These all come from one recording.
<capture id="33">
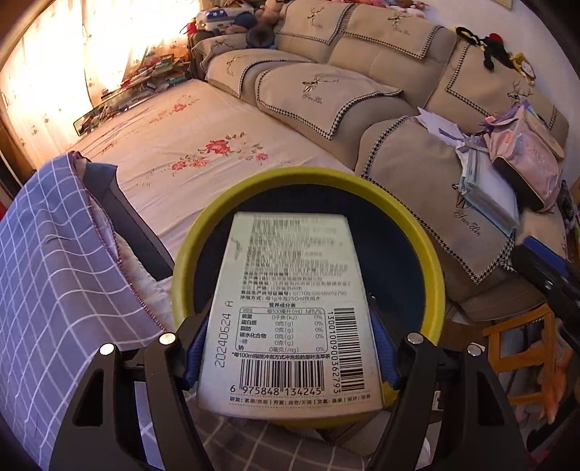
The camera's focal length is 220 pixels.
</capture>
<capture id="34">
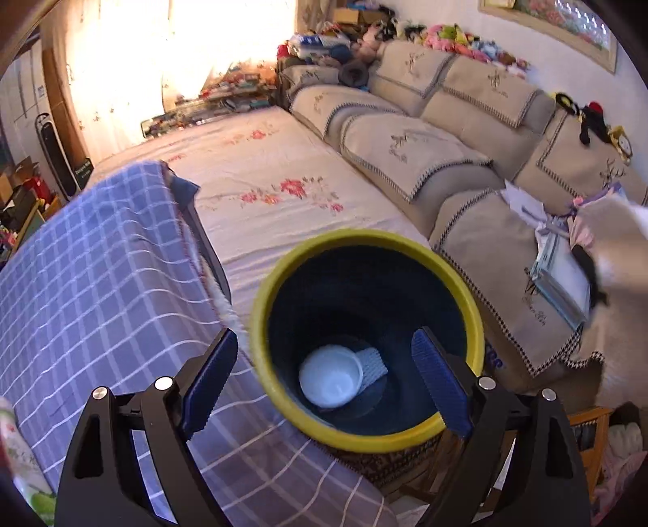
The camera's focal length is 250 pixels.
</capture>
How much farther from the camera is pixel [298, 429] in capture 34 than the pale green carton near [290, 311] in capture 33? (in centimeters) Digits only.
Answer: 7.7
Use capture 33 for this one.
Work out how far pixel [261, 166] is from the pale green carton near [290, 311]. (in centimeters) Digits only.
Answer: 86.6
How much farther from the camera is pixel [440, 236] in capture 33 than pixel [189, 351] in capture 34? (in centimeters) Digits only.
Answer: 46.2
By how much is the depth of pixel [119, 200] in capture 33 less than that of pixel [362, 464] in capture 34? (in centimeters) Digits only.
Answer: 27.0
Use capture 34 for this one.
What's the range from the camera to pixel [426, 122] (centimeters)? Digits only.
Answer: 112.4
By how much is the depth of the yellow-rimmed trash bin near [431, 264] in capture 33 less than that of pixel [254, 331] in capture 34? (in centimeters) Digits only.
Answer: 3.3
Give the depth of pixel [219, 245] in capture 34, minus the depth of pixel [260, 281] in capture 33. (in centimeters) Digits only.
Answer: 75.5
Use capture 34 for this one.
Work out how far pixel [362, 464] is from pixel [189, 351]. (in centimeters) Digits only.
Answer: 74.2
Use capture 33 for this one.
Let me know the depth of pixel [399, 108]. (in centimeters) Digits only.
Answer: 75.0
